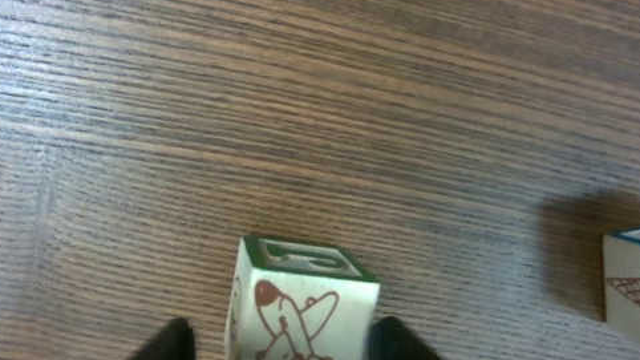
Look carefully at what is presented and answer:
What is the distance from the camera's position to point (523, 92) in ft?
0.424

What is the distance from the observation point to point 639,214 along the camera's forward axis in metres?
0.139

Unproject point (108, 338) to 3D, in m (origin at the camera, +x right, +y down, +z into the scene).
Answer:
(-0.061, 0.046, 0.119)

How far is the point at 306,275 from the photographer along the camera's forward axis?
0.295 feet

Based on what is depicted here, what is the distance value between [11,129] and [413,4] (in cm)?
11.5

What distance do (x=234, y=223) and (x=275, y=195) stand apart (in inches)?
0.56

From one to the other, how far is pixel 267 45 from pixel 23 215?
82 millimetres

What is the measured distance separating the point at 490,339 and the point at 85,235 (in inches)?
4.91

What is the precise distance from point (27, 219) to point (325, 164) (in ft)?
0.277

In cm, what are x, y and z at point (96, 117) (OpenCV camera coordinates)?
(-6.1, -1.7, 11.3)

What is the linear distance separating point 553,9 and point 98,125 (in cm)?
13.2

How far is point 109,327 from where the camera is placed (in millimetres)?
119

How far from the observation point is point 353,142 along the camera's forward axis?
0.124 metres

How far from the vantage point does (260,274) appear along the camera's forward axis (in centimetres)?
8.9

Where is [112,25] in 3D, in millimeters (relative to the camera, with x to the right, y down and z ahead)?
(-55, -41, 111)

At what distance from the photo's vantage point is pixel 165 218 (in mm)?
118

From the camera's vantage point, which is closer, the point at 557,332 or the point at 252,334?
the point at 252,334

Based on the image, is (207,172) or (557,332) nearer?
(207,172)

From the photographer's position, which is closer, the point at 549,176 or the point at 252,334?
the point at 252,334

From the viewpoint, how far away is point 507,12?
126 mm

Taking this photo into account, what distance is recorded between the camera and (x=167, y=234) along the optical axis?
4.67 inches

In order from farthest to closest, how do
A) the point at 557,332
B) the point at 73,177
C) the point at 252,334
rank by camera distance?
the point at 557,332 > the point at 73,177 > the point at 252,334

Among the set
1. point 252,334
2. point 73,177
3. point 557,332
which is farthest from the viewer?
point 557,332
